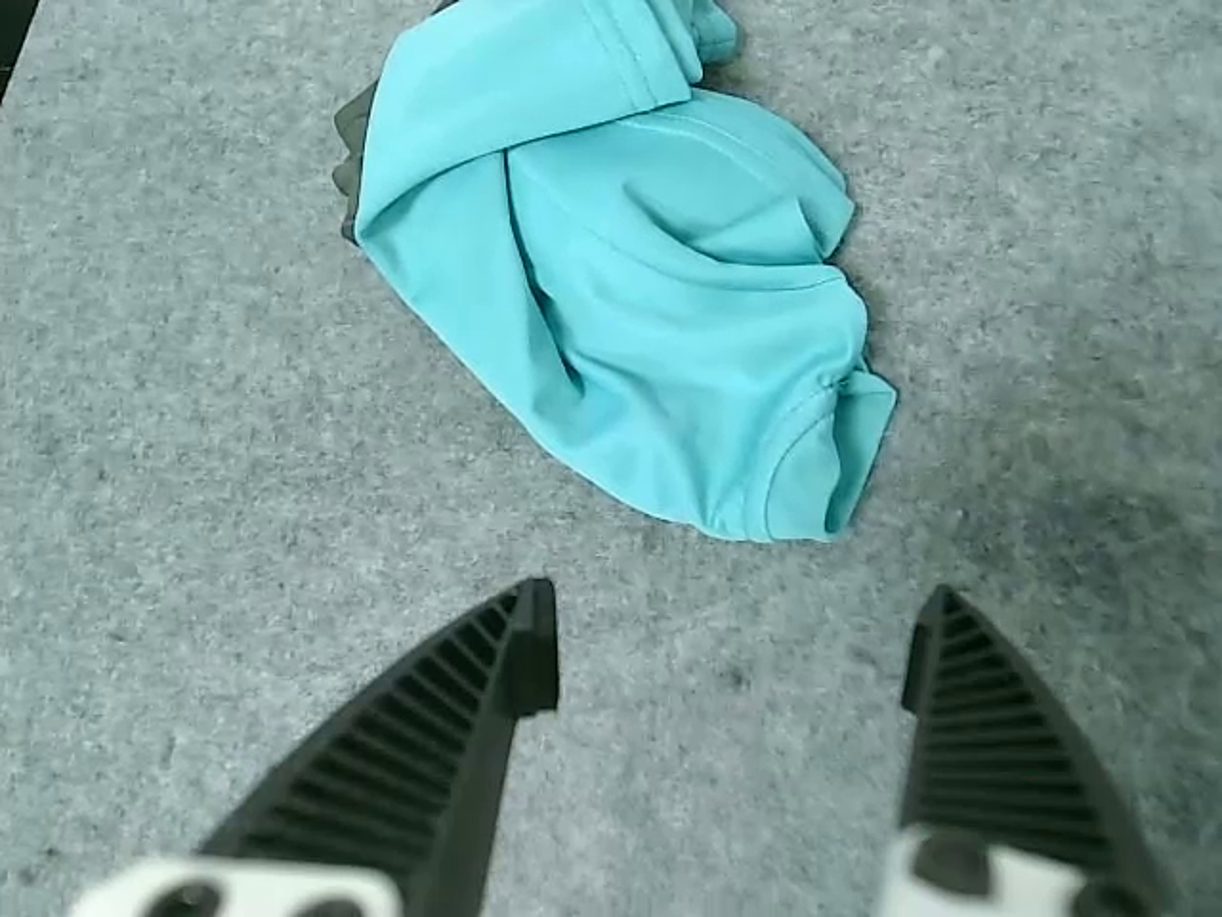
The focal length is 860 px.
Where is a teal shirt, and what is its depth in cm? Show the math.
Pixel: (631, 268)
Opposite edges: (498, 398), (790, 123)
Size in the image = √((790 - 498)² + (398 - 123)²) = 401 px
Real size ≈ 13.6 cm
Distance from the camera = focal length · real size / size in the image = 860 · 13.6 / 401 = 29.2 cm
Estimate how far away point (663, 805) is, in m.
0.274
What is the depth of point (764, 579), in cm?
28.5
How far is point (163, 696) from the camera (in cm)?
32.9
